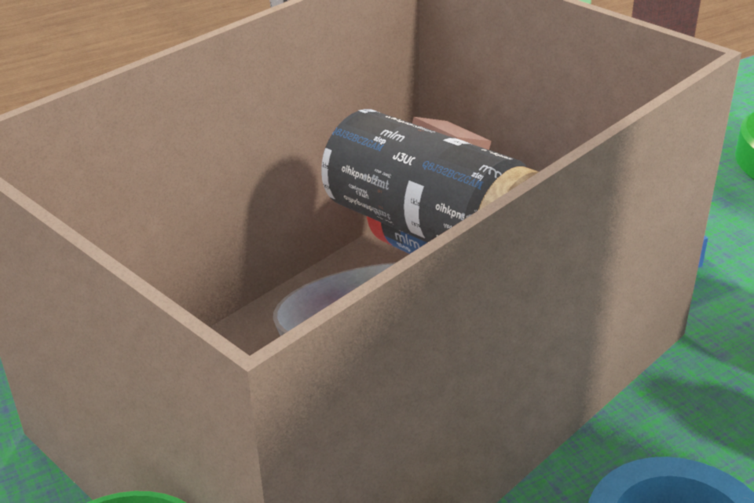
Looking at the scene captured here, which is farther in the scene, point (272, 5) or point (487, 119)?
point (272, 5)

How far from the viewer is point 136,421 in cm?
51.8

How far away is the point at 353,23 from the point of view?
739mm

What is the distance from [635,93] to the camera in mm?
678

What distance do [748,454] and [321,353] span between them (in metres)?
0.349

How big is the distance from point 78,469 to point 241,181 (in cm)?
22.1

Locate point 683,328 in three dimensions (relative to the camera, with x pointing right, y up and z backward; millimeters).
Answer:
(218, -55, -742)

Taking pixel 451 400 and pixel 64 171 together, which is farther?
pixel 64 171

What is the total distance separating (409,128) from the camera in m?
0.651

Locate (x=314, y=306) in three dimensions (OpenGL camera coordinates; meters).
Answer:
(-0.045, -0.040, -0.755)

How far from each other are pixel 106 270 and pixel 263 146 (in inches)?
11.04

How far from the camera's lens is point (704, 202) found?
0.672 m

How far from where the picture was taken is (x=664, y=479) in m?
0.612

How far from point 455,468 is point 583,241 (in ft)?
0.465

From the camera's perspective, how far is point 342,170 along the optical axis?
66.0 centimetres

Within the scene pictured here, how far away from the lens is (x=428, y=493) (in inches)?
21.94

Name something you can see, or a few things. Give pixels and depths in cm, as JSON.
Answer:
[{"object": "jar", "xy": [412, 174], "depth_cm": 62.3}]

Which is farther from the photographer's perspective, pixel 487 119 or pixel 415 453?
pixel 487 119
